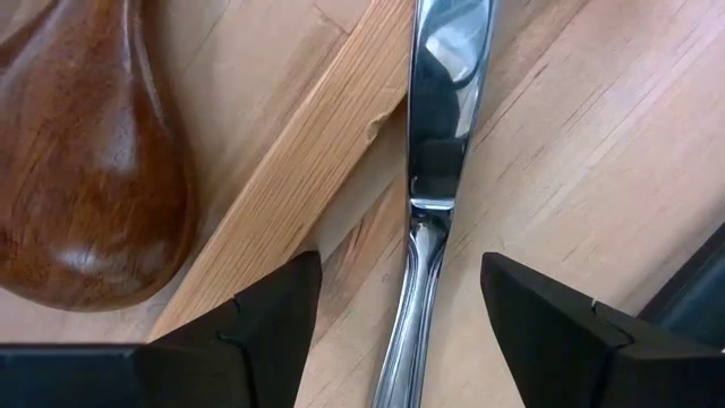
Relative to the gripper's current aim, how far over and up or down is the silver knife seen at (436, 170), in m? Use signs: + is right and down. 0.007, -0.034
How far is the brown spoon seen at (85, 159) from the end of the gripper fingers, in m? 0.084
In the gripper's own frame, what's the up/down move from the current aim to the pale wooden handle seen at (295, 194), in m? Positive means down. -0.028
